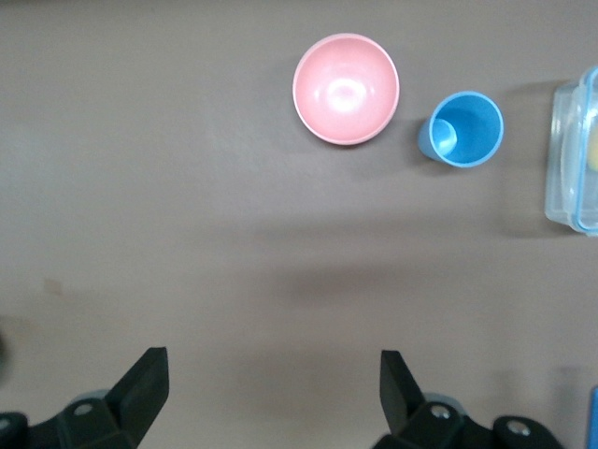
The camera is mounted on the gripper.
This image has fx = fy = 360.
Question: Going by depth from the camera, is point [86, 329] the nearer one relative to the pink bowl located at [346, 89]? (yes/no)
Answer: no

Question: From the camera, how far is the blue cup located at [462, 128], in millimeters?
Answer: 484

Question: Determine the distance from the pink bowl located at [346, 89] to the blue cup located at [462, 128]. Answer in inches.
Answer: 6.6

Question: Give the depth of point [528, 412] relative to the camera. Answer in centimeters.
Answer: 56.0

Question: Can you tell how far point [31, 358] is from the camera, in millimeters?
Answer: 594

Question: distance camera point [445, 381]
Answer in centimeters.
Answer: 56.0

